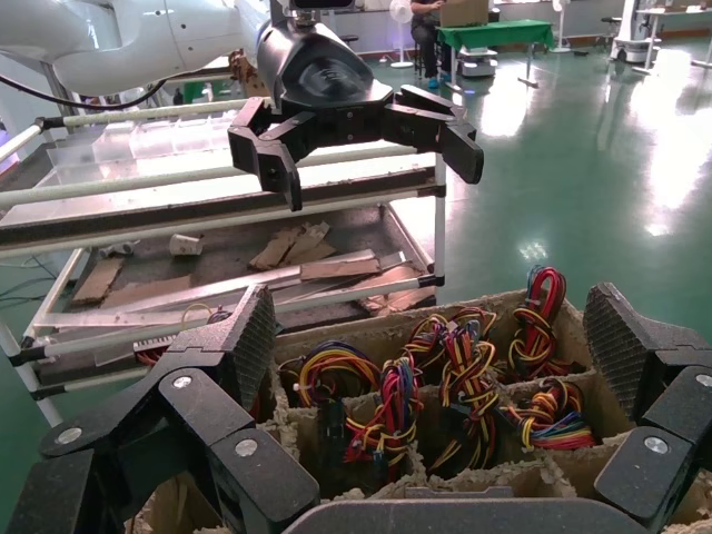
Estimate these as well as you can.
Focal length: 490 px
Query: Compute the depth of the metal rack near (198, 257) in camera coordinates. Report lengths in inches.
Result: Around 65.5 in
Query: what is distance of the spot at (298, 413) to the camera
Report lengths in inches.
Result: Around 15.6 in
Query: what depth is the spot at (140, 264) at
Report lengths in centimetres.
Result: Around 165.6 cm
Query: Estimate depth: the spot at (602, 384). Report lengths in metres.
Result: Around 0.401 m
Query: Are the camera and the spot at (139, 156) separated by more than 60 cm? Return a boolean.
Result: True
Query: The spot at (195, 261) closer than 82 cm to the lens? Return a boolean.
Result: False
